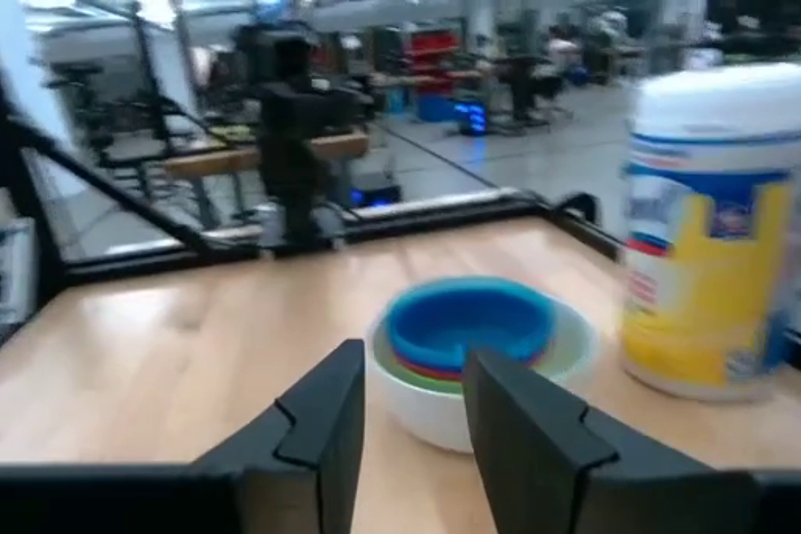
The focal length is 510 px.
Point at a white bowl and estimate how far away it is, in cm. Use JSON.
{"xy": [424, 410], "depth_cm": 31.4}
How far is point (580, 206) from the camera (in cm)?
70.5
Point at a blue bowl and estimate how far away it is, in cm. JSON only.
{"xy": [469, 323], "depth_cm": 40.6}
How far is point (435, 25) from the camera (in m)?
4.30
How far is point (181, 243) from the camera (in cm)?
72.8
